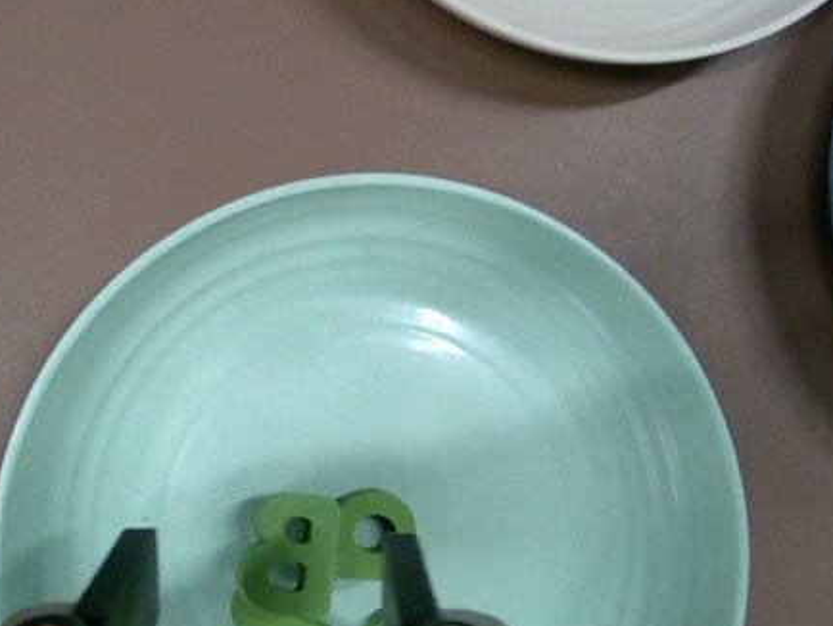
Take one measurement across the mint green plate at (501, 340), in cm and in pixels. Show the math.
True size ≈ 19.3 cm
Opposite edges: (2, 468), (737, 468)
Apparent size = 737 − 2 = 735 px
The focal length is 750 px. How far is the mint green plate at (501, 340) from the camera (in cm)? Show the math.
Depth = focal length × true size / apparent size = 750 × 19.3 / 735 = 19.7 cm
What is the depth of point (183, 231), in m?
0.189
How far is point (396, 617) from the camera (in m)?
0.129
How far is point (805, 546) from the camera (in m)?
0.230
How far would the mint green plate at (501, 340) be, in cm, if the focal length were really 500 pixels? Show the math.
Depth = focal length × true size / apparent size = 500 × 19.3 / 735 = 13.1 cm
